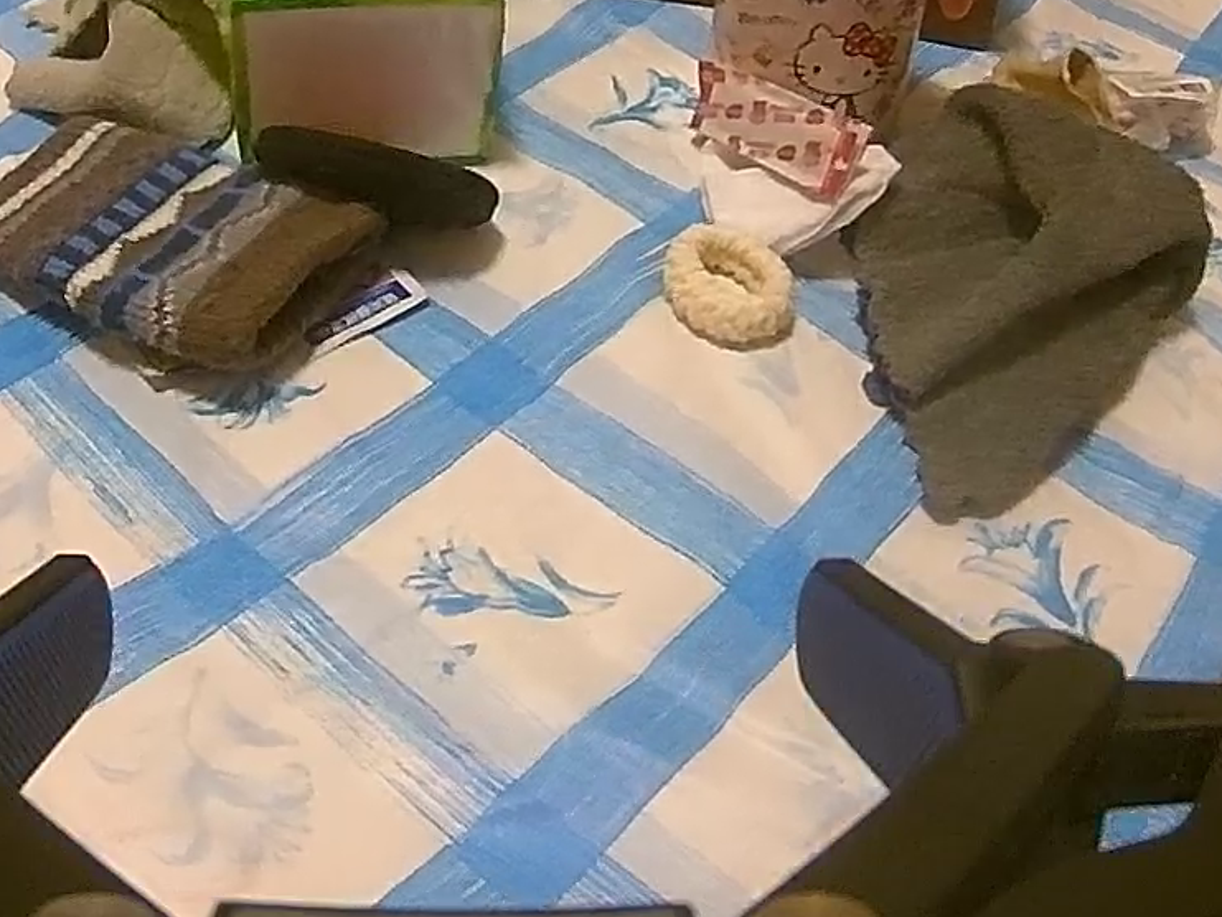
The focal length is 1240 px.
Input: depth check: the pale grey cloth @ <136, 37> vs the dark grey towel, which is farther
Output: the pale grey cloth
Input: The cream scrunchie width?
Output: 4.4cm
Input: Between the blue-checked bedsheet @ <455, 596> and the cream scrunchie, which is at greater depth?
Output: the cream scrunchie
